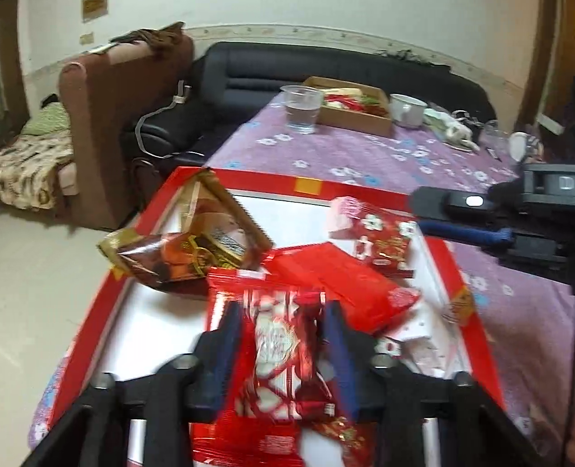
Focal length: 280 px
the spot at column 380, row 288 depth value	16.0 centimeters
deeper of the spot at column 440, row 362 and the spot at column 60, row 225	The spot at column 60, row 225
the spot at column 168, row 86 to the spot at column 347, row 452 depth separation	120.3 centimeters
